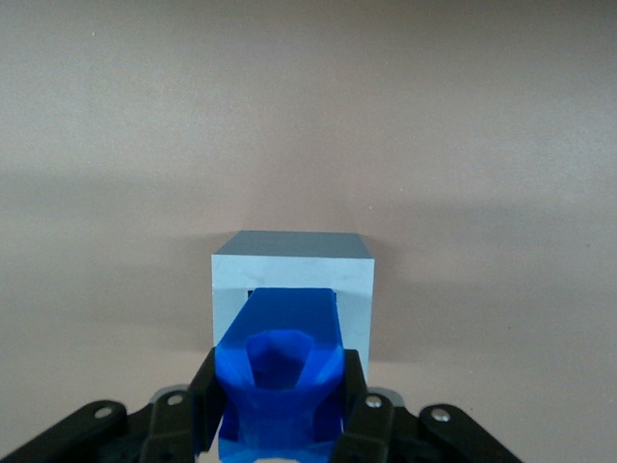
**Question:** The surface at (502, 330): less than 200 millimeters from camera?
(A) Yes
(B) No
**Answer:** B

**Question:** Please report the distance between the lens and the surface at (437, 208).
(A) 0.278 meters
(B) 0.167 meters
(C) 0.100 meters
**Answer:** A

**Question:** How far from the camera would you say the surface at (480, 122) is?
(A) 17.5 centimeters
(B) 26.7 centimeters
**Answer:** B

